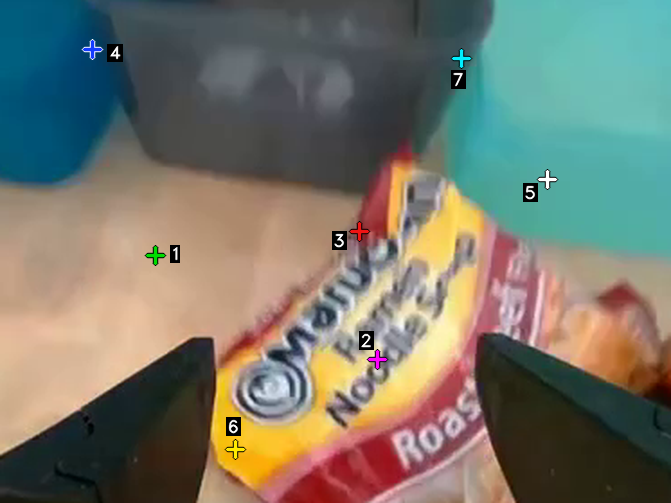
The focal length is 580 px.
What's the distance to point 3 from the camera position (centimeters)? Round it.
18
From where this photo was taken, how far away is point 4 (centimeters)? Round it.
22
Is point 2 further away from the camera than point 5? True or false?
False.
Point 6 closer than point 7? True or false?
True.
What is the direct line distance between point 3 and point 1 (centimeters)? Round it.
8
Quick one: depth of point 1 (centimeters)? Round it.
22
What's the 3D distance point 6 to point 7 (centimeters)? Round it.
13
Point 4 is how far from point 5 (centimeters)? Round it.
18
